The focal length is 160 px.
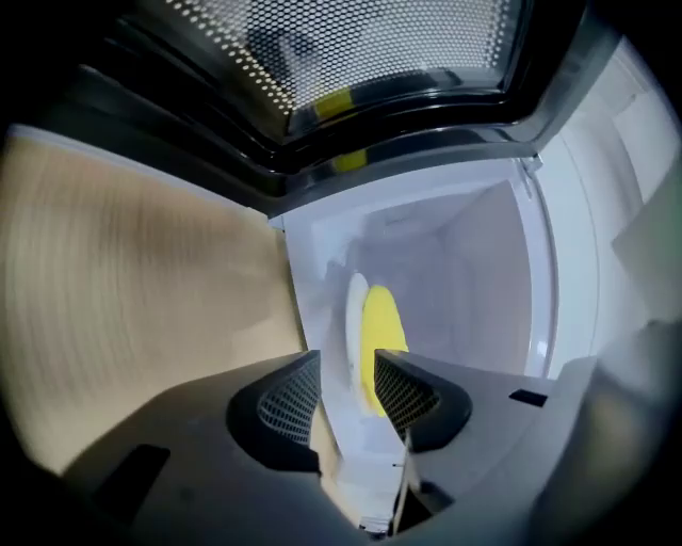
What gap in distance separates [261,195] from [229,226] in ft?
0.108

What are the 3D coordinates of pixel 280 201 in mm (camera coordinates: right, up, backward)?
(-47, 54, -111)

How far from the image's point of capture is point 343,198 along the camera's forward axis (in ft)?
0.379

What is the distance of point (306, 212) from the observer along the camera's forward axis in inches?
5.02

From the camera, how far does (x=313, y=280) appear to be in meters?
0.143

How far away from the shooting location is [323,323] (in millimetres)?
144

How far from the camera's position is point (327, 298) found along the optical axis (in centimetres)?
14.8

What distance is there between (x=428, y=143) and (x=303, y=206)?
0.098 m

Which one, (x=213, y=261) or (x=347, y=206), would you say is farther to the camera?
(x=347, y=206)

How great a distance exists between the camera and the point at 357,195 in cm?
11.2

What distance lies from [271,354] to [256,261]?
3.01 inches

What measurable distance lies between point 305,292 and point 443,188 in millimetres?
144

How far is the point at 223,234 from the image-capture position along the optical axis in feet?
0.317

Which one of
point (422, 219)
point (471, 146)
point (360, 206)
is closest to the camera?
point (471, 146)

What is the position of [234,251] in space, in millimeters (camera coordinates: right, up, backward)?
(-79, 15, -105)

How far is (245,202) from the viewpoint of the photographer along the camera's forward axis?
0.101m

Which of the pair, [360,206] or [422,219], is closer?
[360,206]
